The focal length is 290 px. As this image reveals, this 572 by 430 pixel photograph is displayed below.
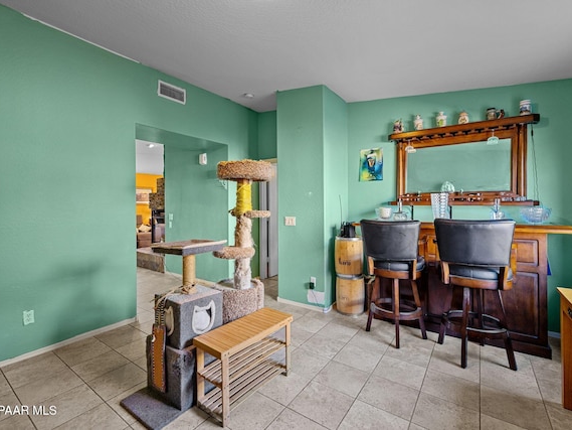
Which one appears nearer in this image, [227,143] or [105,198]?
[105,198]

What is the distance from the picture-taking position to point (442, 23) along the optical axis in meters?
2.28

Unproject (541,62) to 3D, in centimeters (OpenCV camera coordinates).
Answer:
(243, -145, 280)

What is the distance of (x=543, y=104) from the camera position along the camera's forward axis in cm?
317

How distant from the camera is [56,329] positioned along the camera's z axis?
8.02ft

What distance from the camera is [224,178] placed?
2.31 meters

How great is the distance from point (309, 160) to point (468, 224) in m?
1.86

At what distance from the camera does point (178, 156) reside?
480 centimetres

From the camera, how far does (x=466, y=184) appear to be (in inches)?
136

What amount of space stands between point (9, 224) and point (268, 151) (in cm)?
319

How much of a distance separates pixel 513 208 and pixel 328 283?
224 cm

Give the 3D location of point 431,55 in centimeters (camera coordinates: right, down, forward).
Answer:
(138, -150, 275)

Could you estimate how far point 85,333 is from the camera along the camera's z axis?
2.63 meters

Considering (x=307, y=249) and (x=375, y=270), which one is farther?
(x=307, y=249)

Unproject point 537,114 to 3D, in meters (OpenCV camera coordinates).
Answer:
(2.66, -1.07, 3.12)

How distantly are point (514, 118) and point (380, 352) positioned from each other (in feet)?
9.34

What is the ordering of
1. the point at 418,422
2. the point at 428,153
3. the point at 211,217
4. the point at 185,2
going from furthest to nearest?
the point at 211,217 > the point at 428,153 > the point at 185,2 > the point at 418,422

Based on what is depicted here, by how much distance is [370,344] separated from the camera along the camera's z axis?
2.63m

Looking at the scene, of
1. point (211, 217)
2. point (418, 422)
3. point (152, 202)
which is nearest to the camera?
point (418, 422)

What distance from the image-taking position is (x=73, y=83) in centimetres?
253

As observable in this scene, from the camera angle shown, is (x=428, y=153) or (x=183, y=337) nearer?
(x=183, y=337)

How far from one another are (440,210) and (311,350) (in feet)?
7.18

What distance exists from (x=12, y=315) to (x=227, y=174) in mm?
2029
